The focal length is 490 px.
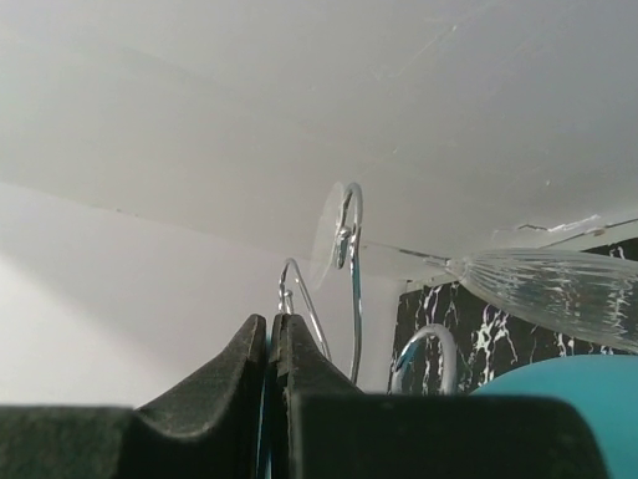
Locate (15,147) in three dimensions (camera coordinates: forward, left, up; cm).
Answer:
(60.9, 38.6, 11.7)

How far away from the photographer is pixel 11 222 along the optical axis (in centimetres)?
72.2

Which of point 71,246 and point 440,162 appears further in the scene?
point 71,246

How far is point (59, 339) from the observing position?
71.4 centimetres

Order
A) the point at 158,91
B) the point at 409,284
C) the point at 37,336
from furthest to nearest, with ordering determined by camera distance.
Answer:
1. the point at 409,284
2. the point at 37,336
3. the point at 158,91

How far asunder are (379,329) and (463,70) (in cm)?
60.4

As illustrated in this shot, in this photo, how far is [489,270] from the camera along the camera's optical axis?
28.9 cm

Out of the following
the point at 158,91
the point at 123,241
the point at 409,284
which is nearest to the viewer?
the point at 158,91

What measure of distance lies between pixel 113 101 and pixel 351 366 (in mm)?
596

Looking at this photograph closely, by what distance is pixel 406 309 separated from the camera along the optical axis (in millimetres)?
864

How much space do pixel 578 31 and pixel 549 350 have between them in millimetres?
350

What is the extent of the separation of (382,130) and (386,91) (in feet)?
0.186

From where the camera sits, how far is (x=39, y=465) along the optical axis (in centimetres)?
2.9

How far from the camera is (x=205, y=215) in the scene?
2.467ft

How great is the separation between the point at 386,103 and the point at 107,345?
0.570 meters

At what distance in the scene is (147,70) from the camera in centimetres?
43.1

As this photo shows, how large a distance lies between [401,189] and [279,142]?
0.151m

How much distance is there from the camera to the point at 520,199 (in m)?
0.531

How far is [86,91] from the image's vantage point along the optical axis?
47.6 centimetres

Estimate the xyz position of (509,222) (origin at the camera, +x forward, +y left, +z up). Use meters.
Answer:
(0.590, -0.225, 0.020)

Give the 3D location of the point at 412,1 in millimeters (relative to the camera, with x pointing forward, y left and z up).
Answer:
(317, -58, 149)

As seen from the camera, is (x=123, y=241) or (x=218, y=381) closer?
(x=218, y=381)
